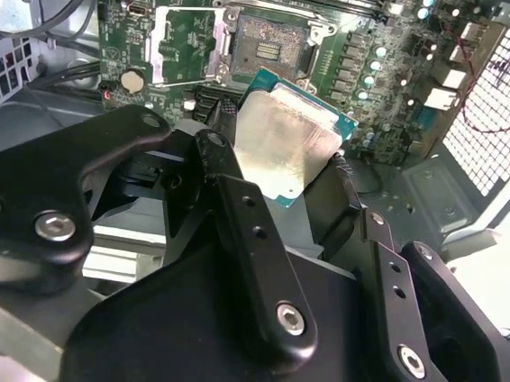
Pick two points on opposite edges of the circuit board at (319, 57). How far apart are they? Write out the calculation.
True size ≈ 29.7 cm
Opposite edges: (101, 57), (453, 57)
Apparent size = 453 - 101 = 352 px
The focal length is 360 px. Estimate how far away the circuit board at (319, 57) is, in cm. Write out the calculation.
Depth = focal length · true size / apparent size = 360 · 29.7 / 352 = 30.4 cm
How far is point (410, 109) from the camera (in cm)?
33.3
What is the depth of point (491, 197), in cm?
24.0
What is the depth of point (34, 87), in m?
0.33
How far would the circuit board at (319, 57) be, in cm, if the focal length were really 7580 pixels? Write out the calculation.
Depth = focal length · true size / apparent size = 7580 · 29.7 / 352 = 639.6 cm
